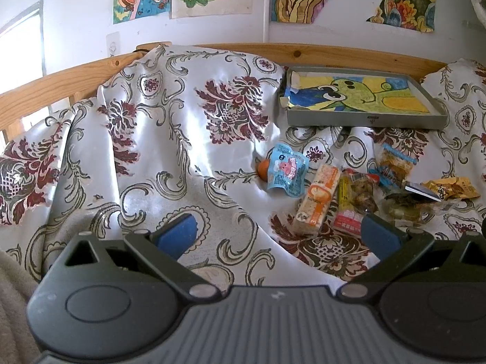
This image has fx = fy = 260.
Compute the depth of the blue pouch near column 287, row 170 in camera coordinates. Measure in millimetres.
~391 mm
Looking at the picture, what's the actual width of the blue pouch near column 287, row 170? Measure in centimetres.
~6.3 cm
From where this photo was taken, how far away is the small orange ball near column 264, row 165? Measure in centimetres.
~40.1 cm
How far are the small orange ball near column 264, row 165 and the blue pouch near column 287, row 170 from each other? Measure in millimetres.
~38 mm
